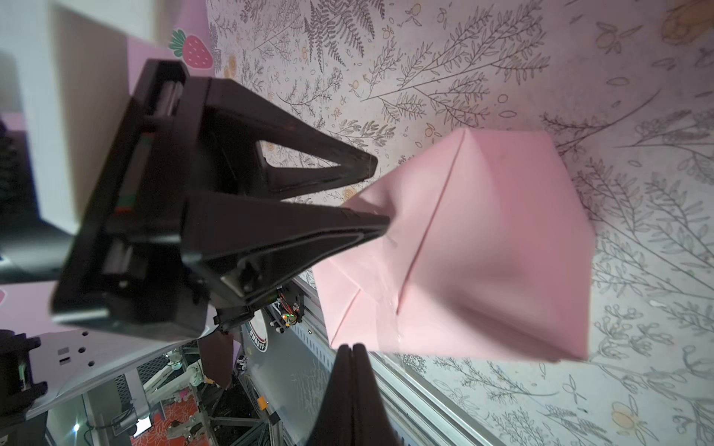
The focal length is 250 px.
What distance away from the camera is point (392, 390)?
0.344m

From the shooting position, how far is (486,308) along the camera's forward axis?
8.8 centimetres

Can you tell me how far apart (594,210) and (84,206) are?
249mm

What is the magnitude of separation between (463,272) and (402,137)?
0.186 meters

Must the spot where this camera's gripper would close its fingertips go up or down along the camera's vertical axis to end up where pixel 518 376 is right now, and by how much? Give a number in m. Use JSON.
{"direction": "down", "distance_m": 0.080}

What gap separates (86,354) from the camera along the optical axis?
0.290m

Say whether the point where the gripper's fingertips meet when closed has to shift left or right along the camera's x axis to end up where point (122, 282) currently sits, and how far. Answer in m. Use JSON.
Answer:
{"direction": "left", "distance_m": 0.064}

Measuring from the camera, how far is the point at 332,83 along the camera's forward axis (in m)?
0.309

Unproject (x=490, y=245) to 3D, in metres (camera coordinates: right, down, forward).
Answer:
(0.047, 0.009, 0.085)

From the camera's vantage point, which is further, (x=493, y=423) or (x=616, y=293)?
(x=493, y=423)

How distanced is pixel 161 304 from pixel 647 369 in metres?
0.268

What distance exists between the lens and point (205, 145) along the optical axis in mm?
98

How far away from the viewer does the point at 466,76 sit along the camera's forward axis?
0.199 m

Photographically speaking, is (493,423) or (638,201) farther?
(493,423)

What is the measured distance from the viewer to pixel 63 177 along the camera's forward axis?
60mm

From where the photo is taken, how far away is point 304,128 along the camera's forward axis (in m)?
0.114

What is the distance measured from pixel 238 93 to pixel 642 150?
215 millimetres

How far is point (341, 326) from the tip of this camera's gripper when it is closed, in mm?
67

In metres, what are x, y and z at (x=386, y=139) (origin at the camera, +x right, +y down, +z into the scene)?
(0.036, -0.077, 0.267)

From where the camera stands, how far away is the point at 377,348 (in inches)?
5.50

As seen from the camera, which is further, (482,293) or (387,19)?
(387,19)

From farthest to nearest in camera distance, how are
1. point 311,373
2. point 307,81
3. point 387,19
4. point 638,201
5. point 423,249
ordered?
point 311,373, point 307,81, point 387,19, point 638,201, point 423,249

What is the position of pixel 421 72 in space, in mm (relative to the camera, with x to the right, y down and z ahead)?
(61, -122, 225)

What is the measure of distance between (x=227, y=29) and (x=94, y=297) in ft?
1.919

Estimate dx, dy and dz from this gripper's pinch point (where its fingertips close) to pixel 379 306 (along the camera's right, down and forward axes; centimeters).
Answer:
(1.5, -0.8, 3.4)

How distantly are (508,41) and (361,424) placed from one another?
22.6 centimetres

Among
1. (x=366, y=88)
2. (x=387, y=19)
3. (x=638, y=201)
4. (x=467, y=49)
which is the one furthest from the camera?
(x=366, y=88)
